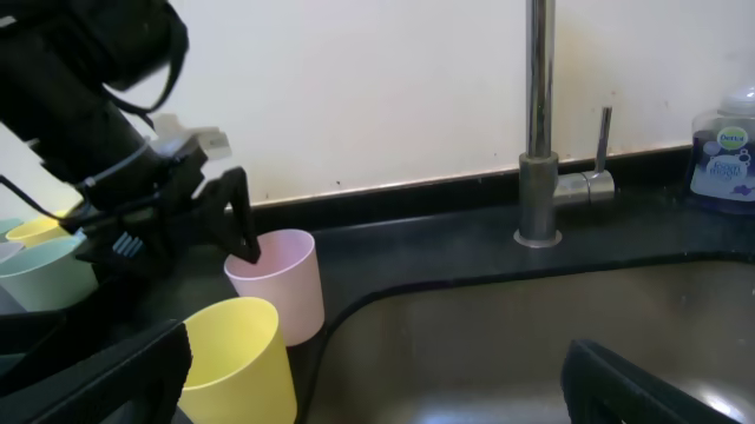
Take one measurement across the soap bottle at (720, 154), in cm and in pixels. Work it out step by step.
Physical size ≈ 10.7 cm
Edge pixels: (720, 105), (720, 210)
Size in pixels = 210 - 105 = 105 px
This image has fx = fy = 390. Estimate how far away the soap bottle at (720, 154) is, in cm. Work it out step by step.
Distance from the camera = focal length × physical size / size in pixels = 390 × 10.7 / 105 = 39.7 cm
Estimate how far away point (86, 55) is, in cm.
23.2
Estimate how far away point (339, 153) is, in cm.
47.8
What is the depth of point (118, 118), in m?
0.253
